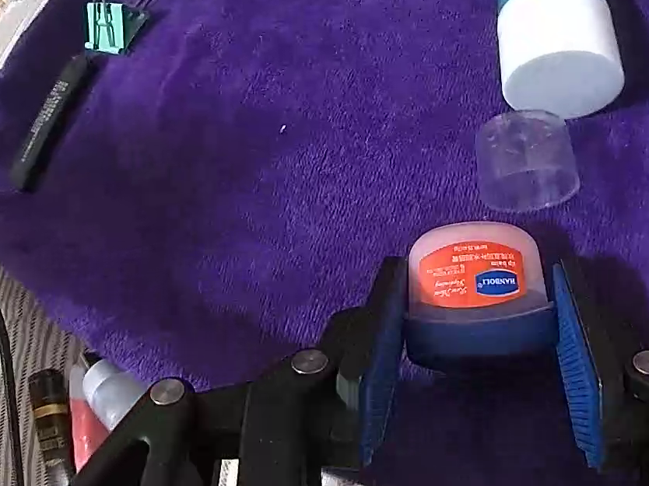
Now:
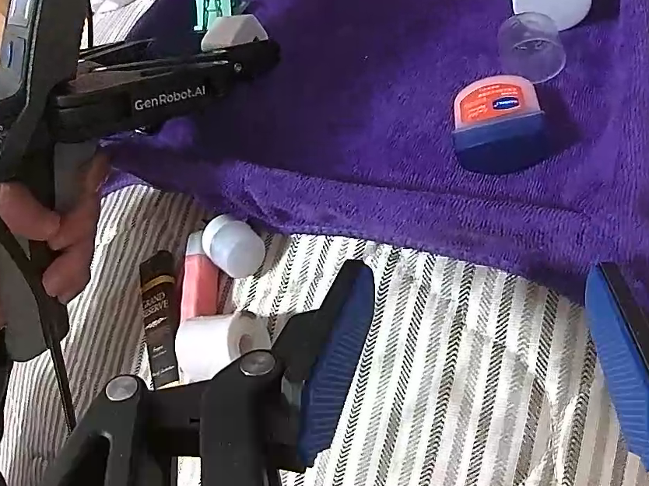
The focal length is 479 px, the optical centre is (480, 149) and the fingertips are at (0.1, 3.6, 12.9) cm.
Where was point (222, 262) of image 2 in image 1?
[105, 420]
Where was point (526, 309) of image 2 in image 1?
out of view
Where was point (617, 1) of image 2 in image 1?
out of view
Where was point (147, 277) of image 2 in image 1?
[37, 401]
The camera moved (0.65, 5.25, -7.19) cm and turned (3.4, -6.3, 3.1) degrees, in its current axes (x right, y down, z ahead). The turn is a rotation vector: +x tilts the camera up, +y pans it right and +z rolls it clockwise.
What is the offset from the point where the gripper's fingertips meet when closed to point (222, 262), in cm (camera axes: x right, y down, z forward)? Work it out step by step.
Match in image 1: (105, 420)
Lens distortion: too large to triangulate
Depth by eye: about 17.7 cm
Right of the camera: about -10.9 cm
Down from the camera: about 4.8 cm
Offset = (right, down, depth) - fingertips = (-10.9, 4.8, 17.7) - (0.1, 3.6, 12.9) = (-11.0, 1.2, 4.8) cm
Would closing now pinch that exact spot? no
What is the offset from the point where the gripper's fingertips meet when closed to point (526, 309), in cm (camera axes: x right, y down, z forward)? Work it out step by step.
Match in image 1: out of view, so can't triangulate
Depth by eye: about 16.0 cm
Right of the camera: about 1.6 cm
Down from the camera: about 5.6 cm
Offset = (right, down, depth) - fingertips = (1.6, 5.6, 16.0) - (0.1, 3.6, 12.9) = (1.5, 2.0, 3.1) cm
Would closing now pinch that exact spot? no
